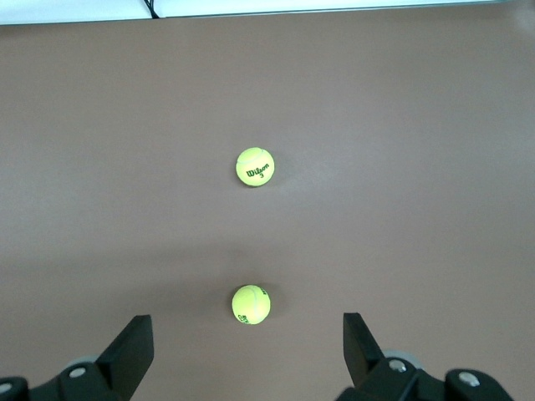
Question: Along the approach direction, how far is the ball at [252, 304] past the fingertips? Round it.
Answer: 15 inches

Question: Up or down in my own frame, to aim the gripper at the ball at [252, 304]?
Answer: down

